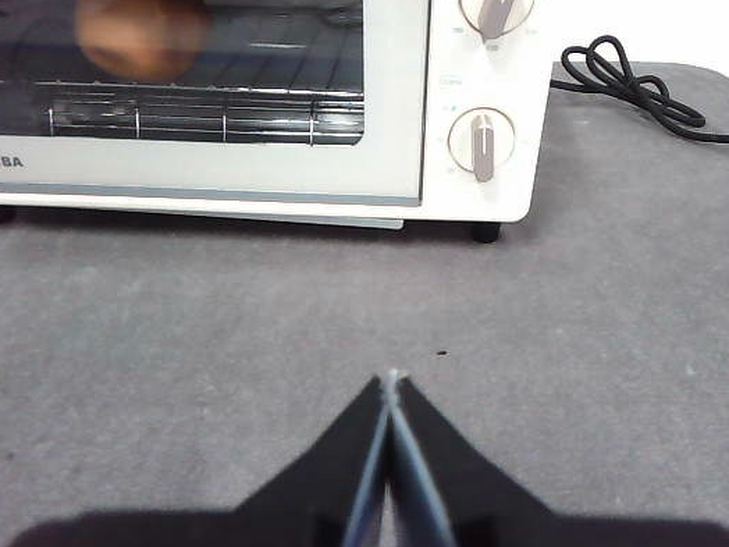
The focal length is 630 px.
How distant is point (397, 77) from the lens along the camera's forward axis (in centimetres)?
33.3

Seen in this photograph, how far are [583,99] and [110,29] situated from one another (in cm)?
47.6

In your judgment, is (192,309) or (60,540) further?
(192,309)

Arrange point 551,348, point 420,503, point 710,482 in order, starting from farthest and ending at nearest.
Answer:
point 551,348 > point 710,482 > point 420,503

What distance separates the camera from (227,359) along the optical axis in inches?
12.40

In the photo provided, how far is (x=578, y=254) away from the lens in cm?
40.0

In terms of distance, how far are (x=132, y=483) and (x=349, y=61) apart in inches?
8.88

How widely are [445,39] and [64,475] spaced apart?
0.263 m

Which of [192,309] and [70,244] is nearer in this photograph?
[192,309]

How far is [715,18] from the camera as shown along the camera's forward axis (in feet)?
2.341

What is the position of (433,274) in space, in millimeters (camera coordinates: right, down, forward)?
(42, 1, 377)

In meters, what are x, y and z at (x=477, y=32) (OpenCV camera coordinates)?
(0.057, -0.121, 0.313)

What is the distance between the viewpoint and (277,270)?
37.9 centimetres

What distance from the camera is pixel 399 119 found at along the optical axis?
1.136ft

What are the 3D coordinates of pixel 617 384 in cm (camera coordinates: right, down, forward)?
(12.4, 5.5, 30.4)

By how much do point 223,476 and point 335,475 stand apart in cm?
18.6

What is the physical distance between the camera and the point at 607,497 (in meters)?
0.251

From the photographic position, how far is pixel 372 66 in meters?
0.331

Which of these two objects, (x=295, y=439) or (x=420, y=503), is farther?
(x=295, y=439)

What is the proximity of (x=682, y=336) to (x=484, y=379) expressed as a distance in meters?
0.119

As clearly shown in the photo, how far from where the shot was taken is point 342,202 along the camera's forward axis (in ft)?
1.236

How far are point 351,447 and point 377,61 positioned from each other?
0.270 metres

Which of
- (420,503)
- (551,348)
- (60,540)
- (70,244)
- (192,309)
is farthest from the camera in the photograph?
(70,244)
